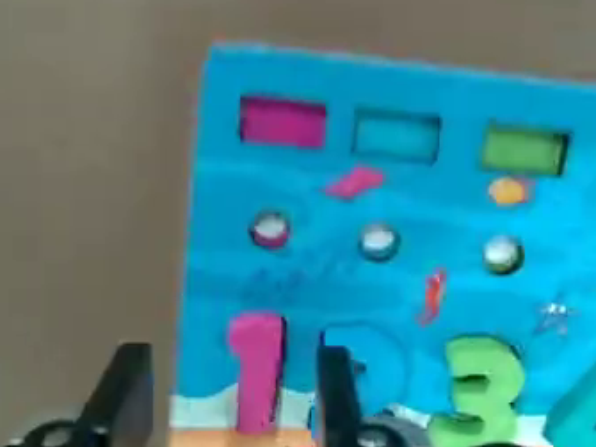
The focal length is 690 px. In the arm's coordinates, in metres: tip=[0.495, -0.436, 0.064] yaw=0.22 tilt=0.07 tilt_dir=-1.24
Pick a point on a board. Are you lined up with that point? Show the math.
Board: at (500, 235)
Where the gripper would land: (243, 311)
Error right in the image: about 0.070 m
Error up in the image: about 0.023 m
Image right, in the arm's axes = (cos(yaw), sin(yaw)) = (cos(0.22), sin(0.22)) = (0.976, 0.218)
Image up, in the arm's axes = (-sin(yaw), cos(yaw)) = (-0.218, 0.976)
Move = error right * image right + error up * image up = 0.070 * (0.976, 0.218) + 0.023 * (-0.218, 0.976) = (0.063, 0.038) m
Goal = tip + move = (0.495, -0.436) + (0.063, 0.038) = (0.558, -0.398) m
Distance to move = sqrt(0.063^2 + 0.038^2) = 0.074 m
Lined up (within 0.02 m)? 0.074 >= 0.02, so no
